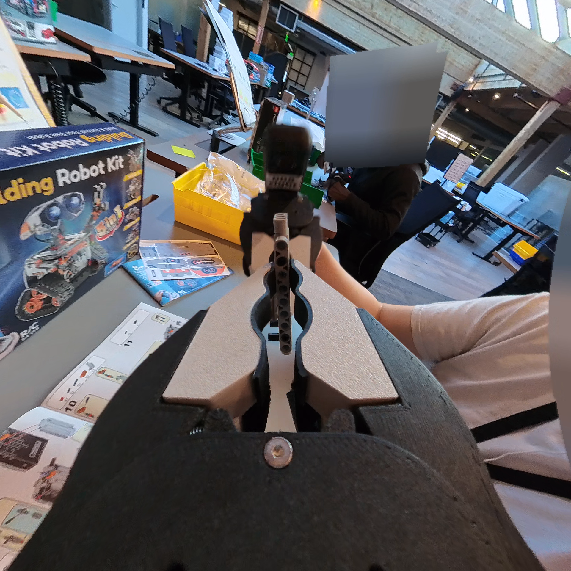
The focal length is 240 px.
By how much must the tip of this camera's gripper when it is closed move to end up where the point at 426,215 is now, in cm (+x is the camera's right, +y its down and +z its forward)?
(72.4, -34.4, 107.8)

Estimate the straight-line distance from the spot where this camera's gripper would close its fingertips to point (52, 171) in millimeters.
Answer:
280

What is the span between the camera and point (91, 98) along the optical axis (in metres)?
2.977

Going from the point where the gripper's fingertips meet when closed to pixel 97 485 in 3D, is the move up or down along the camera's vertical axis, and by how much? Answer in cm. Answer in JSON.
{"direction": "down", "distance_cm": 5.5}

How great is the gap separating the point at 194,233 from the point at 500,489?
69.8cm

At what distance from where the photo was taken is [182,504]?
43mm

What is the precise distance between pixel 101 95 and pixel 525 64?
7012 mm

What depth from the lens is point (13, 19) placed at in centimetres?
124.0

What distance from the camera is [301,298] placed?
102 mm

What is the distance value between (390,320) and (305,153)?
1.144 feet

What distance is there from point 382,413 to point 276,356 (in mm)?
399

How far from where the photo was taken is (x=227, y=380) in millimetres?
69

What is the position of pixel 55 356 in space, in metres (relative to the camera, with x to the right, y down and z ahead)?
(-0.303, 0.094, 0.315)

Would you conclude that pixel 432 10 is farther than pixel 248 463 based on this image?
Yes

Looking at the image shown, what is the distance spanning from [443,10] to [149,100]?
5.291 meters

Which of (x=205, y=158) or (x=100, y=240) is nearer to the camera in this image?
(x=100, y=240)

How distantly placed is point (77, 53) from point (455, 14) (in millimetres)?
5963

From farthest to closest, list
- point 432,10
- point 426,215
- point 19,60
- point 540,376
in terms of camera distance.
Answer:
point 432,10 > point 426,215 > point 19,60 > point 540,376

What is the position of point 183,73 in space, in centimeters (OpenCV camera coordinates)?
(-162.0, -334.6, 378.9)

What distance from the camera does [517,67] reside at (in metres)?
4.347

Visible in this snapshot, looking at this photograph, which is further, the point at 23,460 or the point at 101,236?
the point at 101,236

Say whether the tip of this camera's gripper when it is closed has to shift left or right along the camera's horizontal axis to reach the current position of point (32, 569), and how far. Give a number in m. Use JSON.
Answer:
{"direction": "left", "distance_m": 0.041}

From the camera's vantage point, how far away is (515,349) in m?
0.325

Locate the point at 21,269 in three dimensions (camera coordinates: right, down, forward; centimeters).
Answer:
(-28.9, -1.7, 26.2)

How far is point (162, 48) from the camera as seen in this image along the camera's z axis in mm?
3367

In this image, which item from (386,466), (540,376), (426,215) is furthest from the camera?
(426,215)

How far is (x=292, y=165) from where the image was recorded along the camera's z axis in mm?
236
